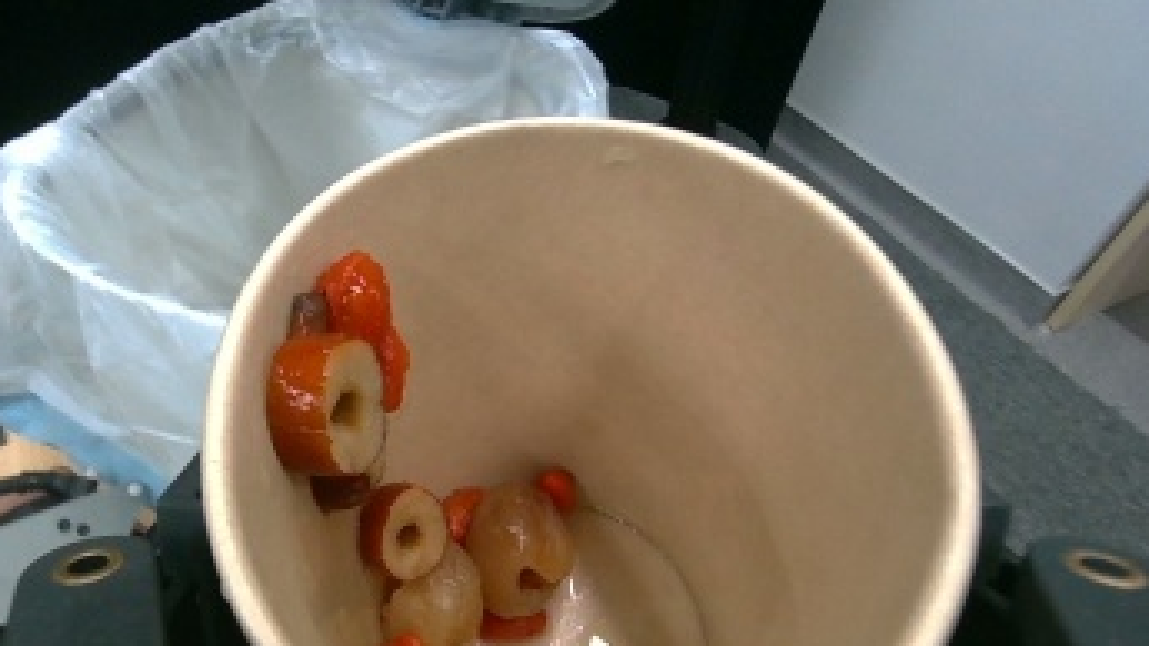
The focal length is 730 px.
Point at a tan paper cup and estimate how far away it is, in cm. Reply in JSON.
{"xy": [671, 334], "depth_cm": 11.6}
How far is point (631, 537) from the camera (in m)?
0.16
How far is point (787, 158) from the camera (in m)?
1.74
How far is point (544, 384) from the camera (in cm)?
14.1
